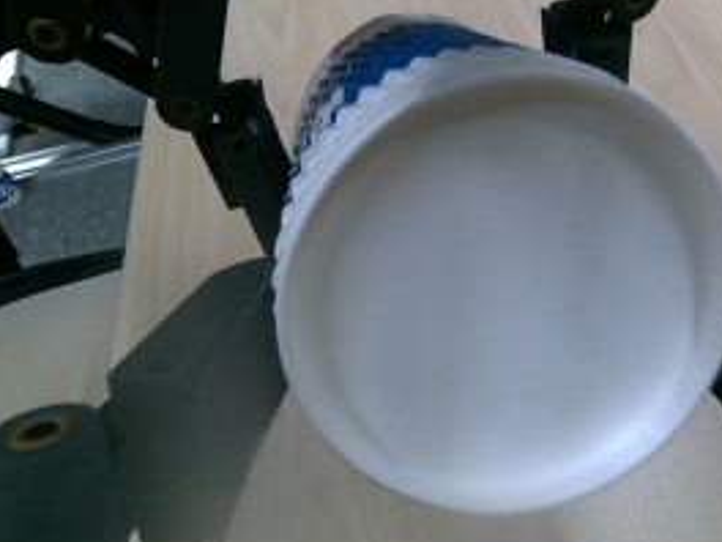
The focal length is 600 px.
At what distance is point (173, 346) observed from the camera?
2.84 inches

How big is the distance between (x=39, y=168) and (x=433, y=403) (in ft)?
4.59

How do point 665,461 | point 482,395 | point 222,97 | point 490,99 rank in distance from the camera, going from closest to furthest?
point 490,99
point 482,395
point 222,97
point 665,461

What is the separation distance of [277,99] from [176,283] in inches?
4.44

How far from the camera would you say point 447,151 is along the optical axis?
61 millimetres

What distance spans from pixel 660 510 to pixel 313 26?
29.4 cm

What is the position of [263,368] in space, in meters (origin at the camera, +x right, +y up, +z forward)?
(-0.012, -0.013, 0.081)

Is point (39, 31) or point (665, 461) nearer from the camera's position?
point (39, 31)

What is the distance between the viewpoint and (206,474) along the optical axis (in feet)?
0.23

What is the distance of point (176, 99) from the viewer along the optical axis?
10.8 centimetres

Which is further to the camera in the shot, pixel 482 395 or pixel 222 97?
pixel 222 97

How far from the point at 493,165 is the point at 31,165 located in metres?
1.43

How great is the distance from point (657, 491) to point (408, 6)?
0.914 ft

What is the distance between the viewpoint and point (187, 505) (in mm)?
70

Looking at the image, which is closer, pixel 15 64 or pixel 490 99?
pixel 490 99

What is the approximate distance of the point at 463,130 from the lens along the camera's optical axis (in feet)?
0.20

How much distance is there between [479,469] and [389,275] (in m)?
0.04

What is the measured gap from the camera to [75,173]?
4.197 feet

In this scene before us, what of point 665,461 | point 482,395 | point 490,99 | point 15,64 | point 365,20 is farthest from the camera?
point 15,64

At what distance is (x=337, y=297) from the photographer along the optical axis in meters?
0.07

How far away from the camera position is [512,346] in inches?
3.14

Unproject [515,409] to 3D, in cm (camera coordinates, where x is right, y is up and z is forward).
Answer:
(2.2, -2.0, 8.2)

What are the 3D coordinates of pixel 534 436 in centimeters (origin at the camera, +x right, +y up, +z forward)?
(2.3, -2.2, 7.7)
